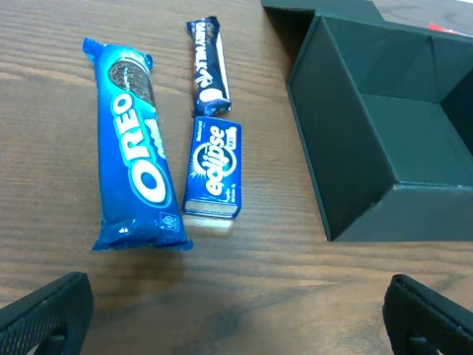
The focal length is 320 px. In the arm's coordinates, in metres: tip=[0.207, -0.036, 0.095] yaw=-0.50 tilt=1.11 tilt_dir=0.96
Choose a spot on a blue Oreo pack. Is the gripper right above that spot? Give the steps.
Blue Oreo pack: pixel (142, 222)
Going straight down, the gripper lands at: (191, 349)
Offset right in the picture ≈ -0.037 m
Offset up in the picture ≈ 0.057 m
Picture right, in the arm's axes = (cos(yaw), sin(yaw)) = (cos(-0.50), sin(-0.50)) = (0.878, -0.479)
Picture up, in the arm's axes = (-sin(yaw), cos(yaw)) = (0.479, 0.878)
Move = offset right × picture right + offset up × picture up = -0.037 × (0.878, -0.479) + 0.057 × (0.479, 0.878) = (-0.005, 0.068) m
Target = tip + move = (0.207, -0.036) + (-0.005, 0.068) = (0.202, 0.032) m
Length of the move = √((-0.005)² + 0.068²) = 0.068 m
Lined up (within 0.02 m)? 0.068 ≥ 0.02, so no
